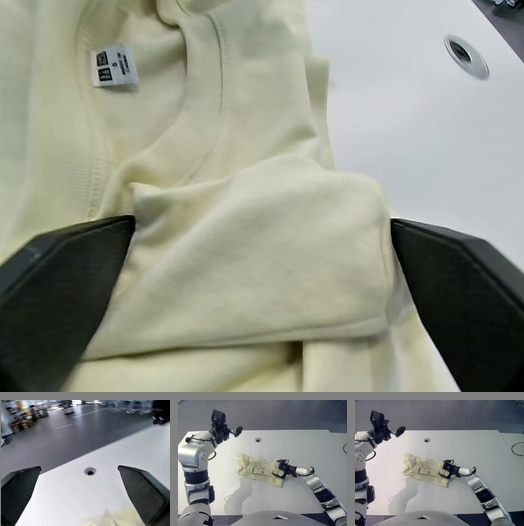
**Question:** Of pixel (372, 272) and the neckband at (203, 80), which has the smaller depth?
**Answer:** pixel (372, 272)

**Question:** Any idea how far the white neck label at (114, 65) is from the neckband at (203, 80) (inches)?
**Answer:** ~1.5 inches

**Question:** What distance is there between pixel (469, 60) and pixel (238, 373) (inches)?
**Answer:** ~13.5 inches

